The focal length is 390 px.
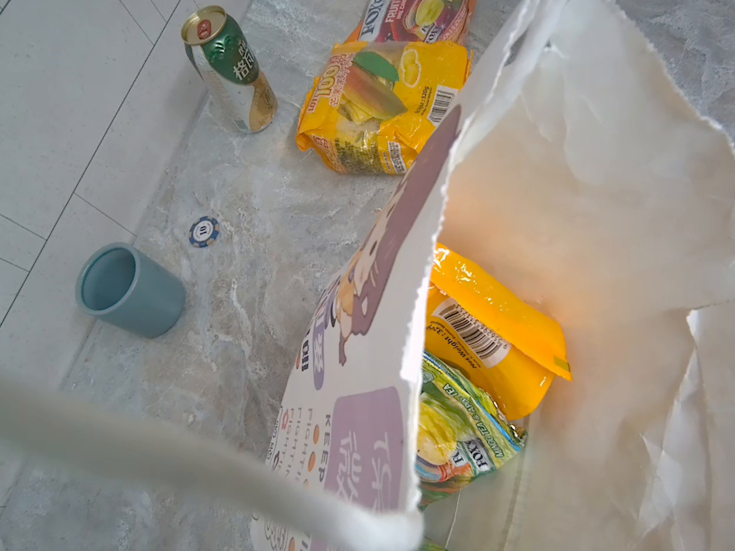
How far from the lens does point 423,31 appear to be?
20.36 inches

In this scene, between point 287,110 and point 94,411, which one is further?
point 287,110

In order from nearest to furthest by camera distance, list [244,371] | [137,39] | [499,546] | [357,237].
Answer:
[499,546] → [244,371] → [357,237] → [137,39]

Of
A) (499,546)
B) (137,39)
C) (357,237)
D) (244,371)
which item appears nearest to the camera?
(499,546)

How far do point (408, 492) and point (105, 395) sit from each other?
49.1 cm

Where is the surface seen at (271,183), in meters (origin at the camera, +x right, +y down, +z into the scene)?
(-0.120, -0.104, 0.517)

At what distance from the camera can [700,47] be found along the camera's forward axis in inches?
17.43

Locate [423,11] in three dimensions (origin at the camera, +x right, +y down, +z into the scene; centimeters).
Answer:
(7.3, -30.7, 52.9)

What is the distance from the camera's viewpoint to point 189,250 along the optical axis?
0.505m

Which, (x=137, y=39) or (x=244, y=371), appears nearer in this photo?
(x=244, y=371)

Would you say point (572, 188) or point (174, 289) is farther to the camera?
point (174, 289)

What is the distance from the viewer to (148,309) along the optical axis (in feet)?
1.400

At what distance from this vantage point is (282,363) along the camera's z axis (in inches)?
16.00

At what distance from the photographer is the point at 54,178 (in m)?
0.485

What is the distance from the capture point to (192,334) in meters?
0.452

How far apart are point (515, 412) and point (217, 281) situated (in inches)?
14.15

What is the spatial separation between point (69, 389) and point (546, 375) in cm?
51.8

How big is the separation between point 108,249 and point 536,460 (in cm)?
46.5

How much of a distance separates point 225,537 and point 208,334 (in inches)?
7.72

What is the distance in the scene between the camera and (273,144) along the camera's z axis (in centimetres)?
54.6

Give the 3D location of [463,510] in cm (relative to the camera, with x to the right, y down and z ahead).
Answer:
(8.0, 18.3, 30.3)

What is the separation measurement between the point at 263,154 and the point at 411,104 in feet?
0.678

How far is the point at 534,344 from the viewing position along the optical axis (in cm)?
24.8
